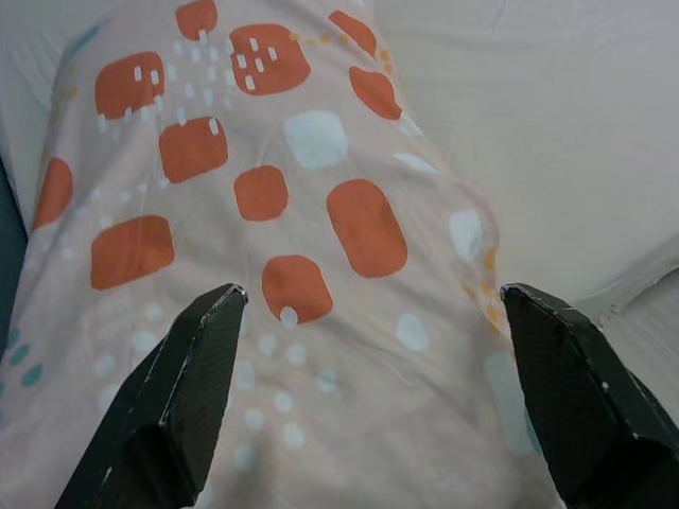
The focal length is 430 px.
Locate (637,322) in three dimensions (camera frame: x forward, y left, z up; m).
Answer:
(0.857, -0.585, -0.138)

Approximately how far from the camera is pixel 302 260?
0.28 metres

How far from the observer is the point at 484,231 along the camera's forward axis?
0.34 m

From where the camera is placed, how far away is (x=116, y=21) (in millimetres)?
404

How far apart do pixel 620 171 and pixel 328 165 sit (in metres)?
0.35

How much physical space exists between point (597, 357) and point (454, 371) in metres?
0.21

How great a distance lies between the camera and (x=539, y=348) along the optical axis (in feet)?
0.31

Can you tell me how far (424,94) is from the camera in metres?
0.51

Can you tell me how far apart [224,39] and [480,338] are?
1.045ft

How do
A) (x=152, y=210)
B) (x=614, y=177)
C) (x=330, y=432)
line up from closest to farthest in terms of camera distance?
(x=330, y=432) → (x=152, y=210) → (x=614, y=177)

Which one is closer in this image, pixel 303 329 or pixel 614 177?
pixel 303 329

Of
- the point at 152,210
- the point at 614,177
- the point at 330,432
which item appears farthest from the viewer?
the point at 614,177

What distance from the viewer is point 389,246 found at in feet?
0.97

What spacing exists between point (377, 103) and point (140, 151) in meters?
0.19

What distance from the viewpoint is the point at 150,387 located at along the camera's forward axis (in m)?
0.07

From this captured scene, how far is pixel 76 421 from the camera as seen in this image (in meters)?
0.22

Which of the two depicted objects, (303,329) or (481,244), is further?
(481,244)

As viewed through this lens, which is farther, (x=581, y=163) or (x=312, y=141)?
(x=581, y=163)

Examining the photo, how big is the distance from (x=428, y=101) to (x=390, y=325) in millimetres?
329

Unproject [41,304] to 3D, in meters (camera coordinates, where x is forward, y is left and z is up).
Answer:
(0.280, 0.195, -0.033)

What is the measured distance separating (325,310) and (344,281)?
0.02 meters

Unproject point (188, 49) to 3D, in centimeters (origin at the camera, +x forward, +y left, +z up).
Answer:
(36.6, 13.1, 17.3)

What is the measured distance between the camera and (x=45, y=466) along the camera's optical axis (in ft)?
0.69
